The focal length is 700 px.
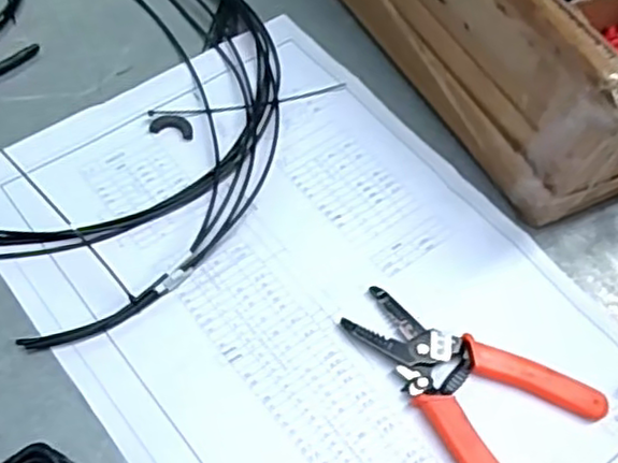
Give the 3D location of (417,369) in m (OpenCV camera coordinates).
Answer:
(0.062, 0.082, 0.420)

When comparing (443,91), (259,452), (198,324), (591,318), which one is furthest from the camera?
(443,91)

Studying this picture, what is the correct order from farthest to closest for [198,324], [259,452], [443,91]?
[443,91], [198,324], [259,452]

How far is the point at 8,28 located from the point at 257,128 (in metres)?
0.219

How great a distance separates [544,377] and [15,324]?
1.031ft

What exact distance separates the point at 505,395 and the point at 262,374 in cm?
14.3

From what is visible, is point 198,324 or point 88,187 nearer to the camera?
point 198,324

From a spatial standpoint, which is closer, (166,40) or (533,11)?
(533,11)

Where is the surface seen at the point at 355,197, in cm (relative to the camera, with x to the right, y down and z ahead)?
(2.9, -2.2, 49.5)

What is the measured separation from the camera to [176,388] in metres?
0.394

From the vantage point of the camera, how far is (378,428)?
402 mm

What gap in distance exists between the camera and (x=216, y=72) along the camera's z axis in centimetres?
53.9

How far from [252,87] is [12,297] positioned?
0.233 metres

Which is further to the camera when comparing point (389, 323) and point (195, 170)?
point (195, 170)

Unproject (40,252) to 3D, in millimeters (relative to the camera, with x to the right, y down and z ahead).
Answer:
(-172, 13, 434)

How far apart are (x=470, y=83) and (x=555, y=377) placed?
0.670 feet

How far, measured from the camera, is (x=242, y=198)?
0.477m

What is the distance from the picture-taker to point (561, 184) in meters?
0.467

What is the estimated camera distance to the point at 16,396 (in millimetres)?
376

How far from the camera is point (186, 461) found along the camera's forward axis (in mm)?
371

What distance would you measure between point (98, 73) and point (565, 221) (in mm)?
348

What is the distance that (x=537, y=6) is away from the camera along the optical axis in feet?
1.447

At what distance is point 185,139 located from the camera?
502 millimetres
